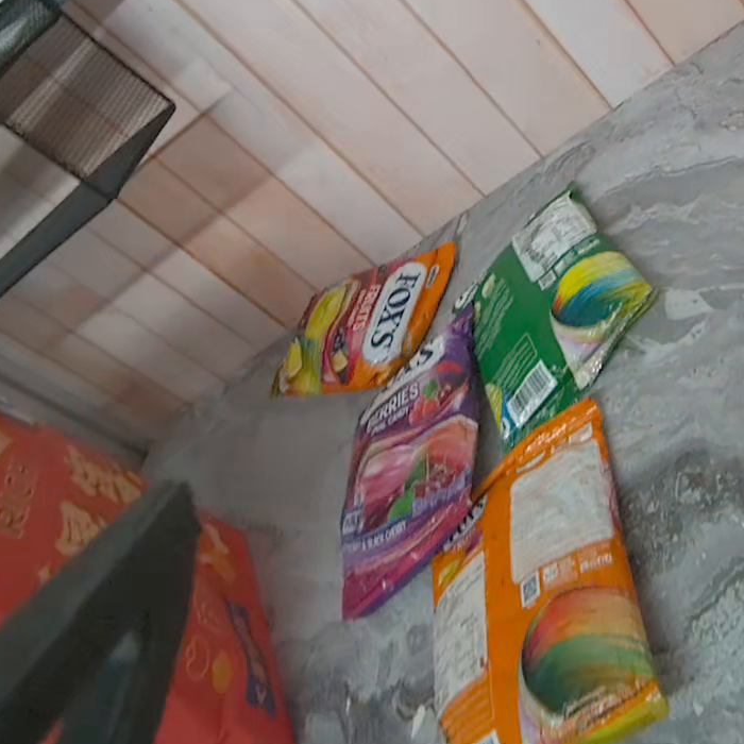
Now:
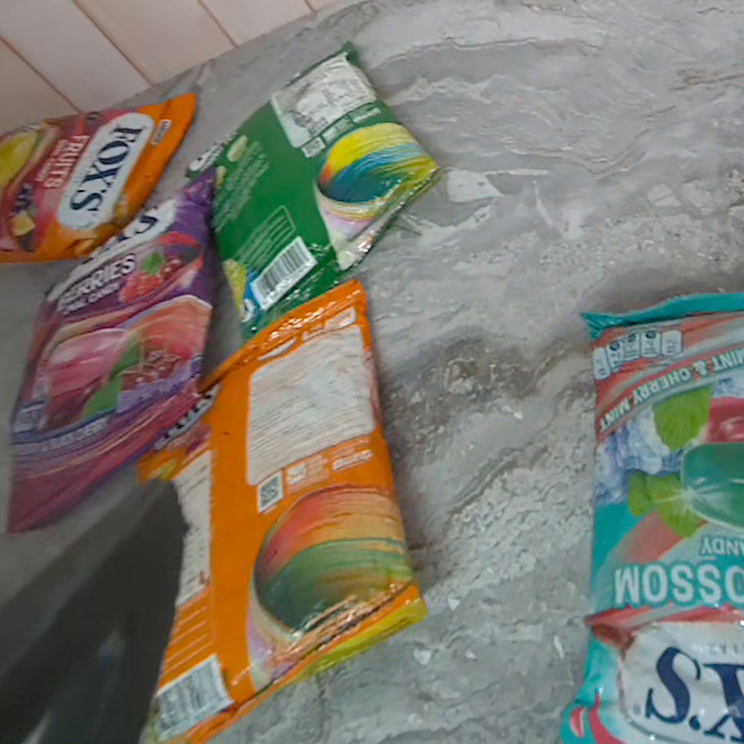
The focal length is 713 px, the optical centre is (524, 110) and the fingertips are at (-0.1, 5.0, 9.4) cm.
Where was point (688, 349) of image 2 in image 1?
out of view
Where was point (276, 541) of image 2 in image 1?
[537, 633]
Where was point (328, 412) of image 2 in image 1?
[574, 519]
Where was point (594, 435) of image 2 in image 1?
out of view
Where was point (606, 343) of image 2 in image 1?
out of view
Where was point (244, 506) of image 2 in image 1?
[511, 601]
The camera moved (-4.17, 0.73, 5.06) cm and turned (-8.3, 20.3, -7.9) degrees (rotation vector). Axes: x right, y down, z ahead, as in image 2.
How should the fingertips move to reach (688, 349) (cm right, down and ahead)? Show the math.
Match in image 1: out of view, so can't triangulate
Depth by eye ≈ 28.1 cm
Right of the camera ≈ 6.5 cm
Down from the camera ≈ 8.9 cm
From the fingertips = (right, down, depth) - fingertips = (6.5, 8.9, 28.1) - (-0.1, 5.0, 9.4) = (6.6, 3.9, 18.7) cm
If I closed now, would that point be between the fingertips? no
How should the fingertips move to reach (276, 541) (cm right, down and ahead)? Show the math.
Match in image 1: (537, 633)
Lens distortion: small, but non-square pixels can throw off triangulation
Depth by eye ≈ 28.5 cm
Right of the camera ≈ -9.8 cm
Down from the camera ≈ 16.2 cm
From the fingertips = (right, down, depth) - fingertips = (-9.8, 16.2, 28.5) - (-0.1, 5.0, 9.4) = (-9.7, 11.2, 19.1) cm
If I closed now, would that point be between the fingertips? no
